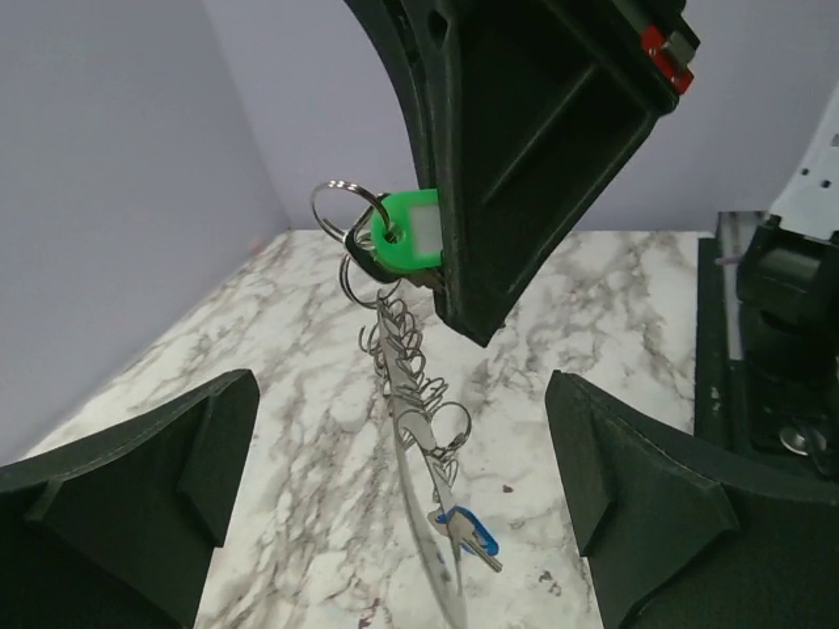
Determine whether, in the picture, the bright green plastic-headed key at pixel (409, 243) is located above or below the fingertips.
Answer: above
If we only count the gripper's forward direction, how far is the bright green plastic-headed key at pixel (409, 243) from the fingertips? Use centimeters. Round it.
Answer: 3 centimeters
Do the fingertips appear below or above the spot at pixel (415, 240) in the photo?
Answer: below
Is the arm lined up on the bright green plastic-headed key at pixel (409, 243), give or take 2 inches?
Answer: yes
